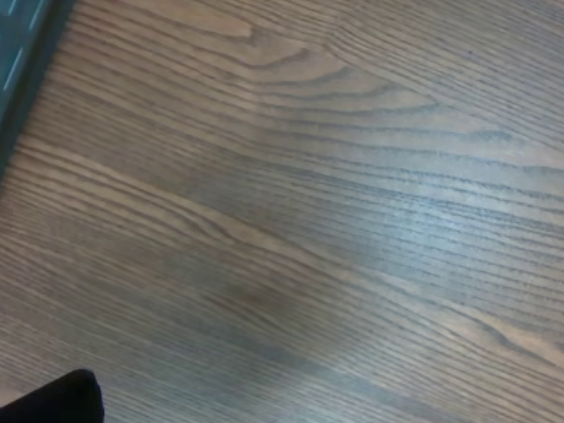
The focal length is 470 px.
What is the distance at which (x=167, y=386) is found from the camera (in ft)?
1.05

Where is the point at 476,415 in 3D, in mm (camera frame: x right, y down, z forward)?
(132, 139, 301)

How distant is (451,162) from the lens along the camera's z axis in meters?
0.30

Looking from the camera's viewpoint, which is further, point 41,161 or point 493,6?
point 41,161

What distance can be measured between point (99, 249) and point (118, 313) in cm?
4.4

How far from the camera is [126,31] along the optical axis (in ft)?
1.07

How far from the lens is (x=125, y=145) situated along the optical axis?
32.6 cm

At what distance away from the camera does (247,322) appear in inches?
12.48

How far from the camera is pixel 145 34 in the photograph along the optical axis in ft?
1.07

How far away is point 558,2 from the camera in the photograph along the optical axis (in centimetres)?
30.0

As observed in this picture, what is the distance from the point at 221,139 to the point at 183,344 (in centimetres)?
13.8

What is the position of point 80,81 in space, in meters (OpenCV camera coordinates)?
(-0.131, -0.085, 0.330)

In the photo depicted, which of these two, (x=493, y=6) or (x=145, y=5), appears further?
(x=145, y=5)

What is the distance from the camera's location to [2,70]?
27.5 cm

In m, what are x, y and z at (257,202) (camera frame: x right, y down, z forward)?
(-0.015, -0.006, 0.317)

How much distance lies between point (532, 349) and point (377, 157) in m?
0.17

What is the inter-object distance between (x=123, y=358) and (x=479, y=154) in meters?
0.27

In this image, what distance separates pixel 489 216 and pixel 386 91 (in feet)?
0.35

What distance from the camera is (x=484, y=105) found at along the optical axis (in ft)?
1.00

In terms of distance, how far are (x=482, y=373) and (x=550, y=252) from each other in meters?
0.09

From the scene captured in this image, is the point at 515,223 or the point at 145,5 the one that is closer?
the point at 515,223
